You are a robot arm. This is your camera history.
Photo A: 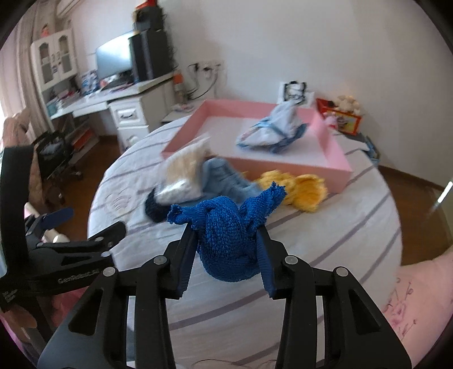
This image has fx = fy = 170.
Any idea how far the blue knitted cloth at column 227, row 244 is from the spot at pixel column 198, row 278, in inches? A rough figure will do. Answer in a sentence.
A string stretched from the blue knitted cloth at column 227, row 244 to the spot at pixel column 198, row 278 would measure 4 inches.
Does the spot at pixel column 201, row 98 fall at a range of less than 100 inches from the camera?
yes
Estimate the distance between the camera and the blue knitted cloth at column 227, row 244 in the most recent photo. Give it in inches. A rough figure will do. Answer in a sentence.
Judging by eye, the blue knitted cloth at column 227, row 244 in the most recent photo is 4 inches from the camera.
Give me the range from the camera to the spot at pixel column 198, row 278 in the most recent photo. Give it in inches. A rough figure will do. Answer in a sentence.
Relative to the camera, the spot at pixel column 198, row 278 in the most recent photo sits at a depth of 6 inches.
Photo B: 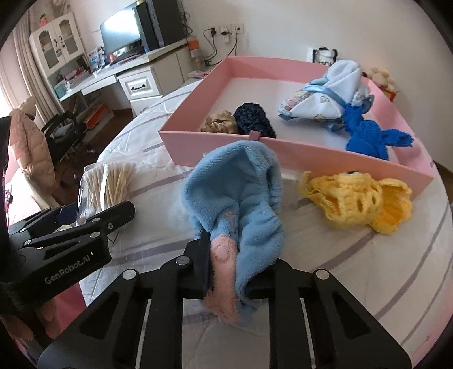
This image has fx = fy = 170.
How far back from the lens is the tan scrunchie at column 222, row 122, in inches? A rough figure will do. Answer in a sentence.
The tan scrunchie at column 222, row 122 is at a depth of 6 inches.
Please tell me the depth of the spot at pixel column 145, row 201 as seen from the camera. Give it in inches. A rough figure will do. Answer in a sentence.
Seen from the camera, the spot at pixel column 145, row 201 lies at a depth of 6 inches.
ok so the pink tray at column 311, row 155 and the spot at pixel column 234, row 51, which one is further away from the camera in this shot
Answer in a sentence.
Of the pink tray at column 311, row 155 and the spot at pixel column 234, row 51, the one sitting further away is the spot at pixel column 234, row 51.
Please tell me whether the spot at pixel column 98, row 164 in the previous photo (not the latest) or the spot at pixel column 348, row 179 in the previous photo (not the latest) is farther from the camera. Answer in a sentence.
Between the spot at pixel column 98, row 164 in the previous photo (not the latest) and the spot at pixel column 348, row 179 in the previous photo (not the latest), the one lying at greater depth is the spot at pixel column 98, row 164 in the previous photo (not the latest).
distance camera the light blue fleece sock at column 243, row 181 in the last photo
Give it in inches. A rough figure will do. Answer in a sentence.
Measured from the camera, the light blue fleece sock at column 243, row 181 in the last photo is 4 inches away.
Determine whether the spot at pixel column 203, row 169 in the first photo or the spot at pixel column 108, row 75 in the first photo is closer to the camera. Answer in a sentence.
Checking the spot at pixel column 203, row 169 in the first photo against the spot at pixel column 108, row 75 in the first photo, the one with less depth is the spot at pixel column 203, row 169 in the first photo.
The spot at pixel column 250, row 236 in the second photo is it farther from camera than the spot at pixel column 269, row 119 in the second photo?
no
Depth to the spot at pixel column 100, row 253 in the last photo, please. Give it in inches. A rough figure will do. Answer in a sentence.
The spot at pixel column 100, row 253 in the last photo is at a depth of 3 inches.
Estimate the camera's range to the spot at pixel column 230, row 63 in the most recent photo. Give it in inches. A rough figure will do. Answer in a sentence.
The distance between the lens and the spot at pixel column 230, row 63 in the most recent photo is 11 inches.
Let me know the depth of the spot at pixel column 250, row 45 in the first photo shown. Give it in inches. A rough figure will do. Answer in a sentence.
The distance from the camera to the spot at pixel column 250, row 45 in the first photo shown comes out to 39 inches.
